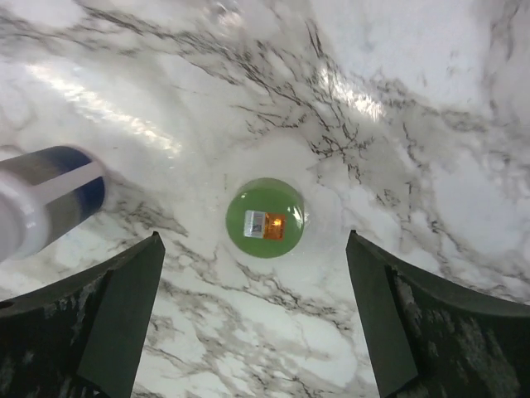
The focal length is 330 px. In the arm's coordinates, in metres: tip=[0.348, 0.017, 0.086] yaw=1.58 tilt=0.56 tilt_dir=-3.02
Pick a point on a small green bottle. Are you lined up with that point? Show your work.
Small green bottle: at (266, 211)
Going straight down, the gripper lands at: (263, 206)
Error right in the image ≈ 0.002 m
Error up in the image ≈ -0.003 m
Image right, in the arm's axes = (cos(yaw), sin(yaw)) = (cos(1.58), sin(1.58)) = (-0.009, 1.000)
Image up, in the arm's axes = (-sin(yaw), cos(yaw)) = (-1.000, -0.009)
Move = error right × image right + error up × image up = 0.002 × (-0.009, 1.000) + (-0.003) × (-1.000, -0.009) = (0.003, 0.002) m
New position = tip + move = (0.348, 0.017) + (0.003, 0.002) = (0.351, 0.019) m
Distance to move = √(0.003² + 0.002²) = 0.004 m
Lined up (within 0.02 m)? 0.004 < 0.02, so yes
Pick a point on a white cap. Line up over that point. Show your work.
White cap: at (10, 220)
Going straight down, the gripper lands at: (263, 206)
Error right in the image ≈ -0.110 m
Error up in the image ≈ 0.012 m (measured parallel to the ground, though from here the point appears below the landing spot)
Image right, in the arm's axes = (cos(yaw), sin(yaw)) = (cos(1.58), sin(1.58)) = (-0.009, 1.000)
Image up, in the arm's axes = (-sin(yaw), cos(yaw)) = (-1.000, -0.009)
Move = error right × image right + error up × image up = -0.110 × (-0.009, 1.000) + 0.012 × (-1.000, -0.009) = (-0.011, -0.110) m
New position = tip + move = (0.348, 0.017) + (-0.011, -0.110) = (0.337, -0.093) m
Distance to move = √((-0.011)² + (-0.110)²) = 0.111 m
Lined up to begin with (within 0.02 m)? 0.111 ≥ 0.02, so no
